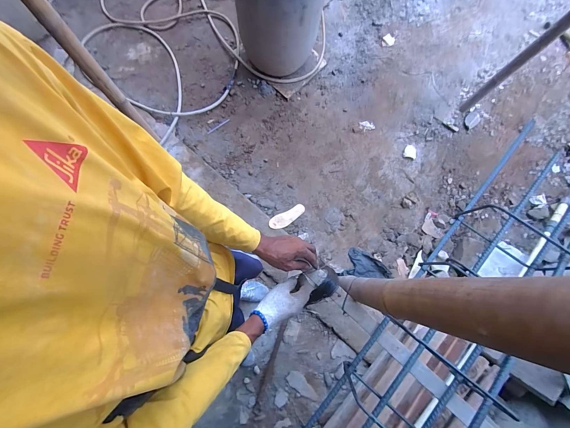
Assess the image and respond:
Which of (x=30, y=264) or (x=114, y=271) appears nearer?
(x=30, y=264)

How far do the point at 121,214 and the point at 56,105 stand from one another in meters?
0.103

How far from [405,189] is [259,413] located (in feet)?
5.366

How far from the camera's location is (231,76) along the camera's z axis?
2013 mm

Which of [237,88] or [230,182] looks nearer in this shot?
[230,182]

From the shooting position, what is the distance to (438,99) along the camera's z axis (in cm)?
191.5

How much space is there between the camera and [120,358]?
0.248m

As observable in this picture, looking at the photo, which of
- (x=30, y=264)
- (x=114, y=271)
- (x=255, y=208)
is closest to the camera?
(x=30, y=264)

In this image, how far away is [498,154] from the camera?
6.191ft

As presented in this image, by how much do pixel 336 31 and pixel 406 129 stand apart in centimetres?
109.4

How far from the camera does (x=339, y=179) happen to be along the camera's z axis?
1769mm

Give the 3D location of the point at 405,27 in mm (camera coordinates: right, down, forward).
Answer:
(1013, -1567, 2169)

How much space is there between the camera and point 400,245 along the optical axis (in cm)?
172.8

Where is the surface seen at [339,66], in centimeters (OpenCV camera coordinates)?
(43.0, -116.3, 204.0)

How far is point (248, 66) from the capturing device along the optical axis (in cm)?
200.2

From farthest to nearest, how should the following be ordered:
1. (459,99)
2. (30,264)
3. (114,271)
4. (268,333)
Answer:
(459,99)
(268,333)
(114,271)
(30,264)

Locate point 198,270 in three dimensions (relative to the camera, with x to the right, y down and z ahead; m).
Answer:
(-0.129, 0.084, 0.381)

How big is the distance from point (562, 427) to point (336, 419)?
106.7 centimetres

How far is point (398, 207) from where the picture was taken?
5.763 ft

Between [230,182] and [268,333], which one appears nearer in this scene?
[268,333]

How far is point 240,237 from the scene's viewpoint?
52.6 cm

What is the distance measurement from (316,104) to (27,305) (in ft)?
6.641

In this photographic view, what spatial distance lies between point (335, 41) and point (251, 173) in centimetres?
137.1
